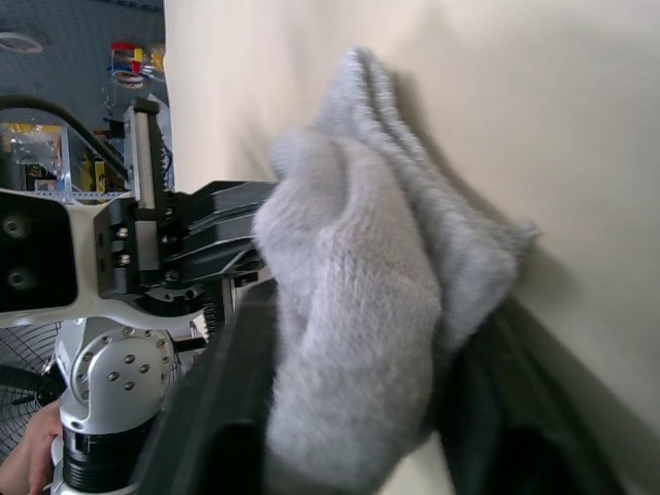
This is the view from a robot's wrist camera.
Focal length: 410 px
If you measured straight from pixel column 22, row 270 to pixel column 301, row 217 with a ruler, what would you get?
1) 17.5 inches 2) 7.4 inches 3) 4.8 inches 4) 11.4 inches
3)
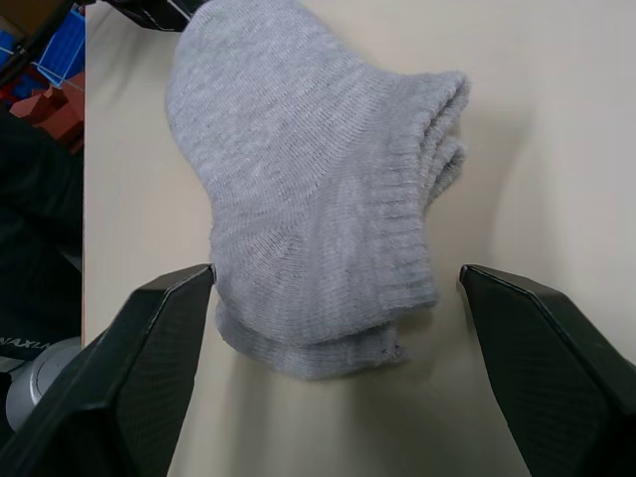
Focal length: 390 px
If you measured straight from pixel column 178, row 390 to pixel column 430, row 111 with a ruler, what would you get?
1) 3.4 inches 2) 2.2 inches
1)
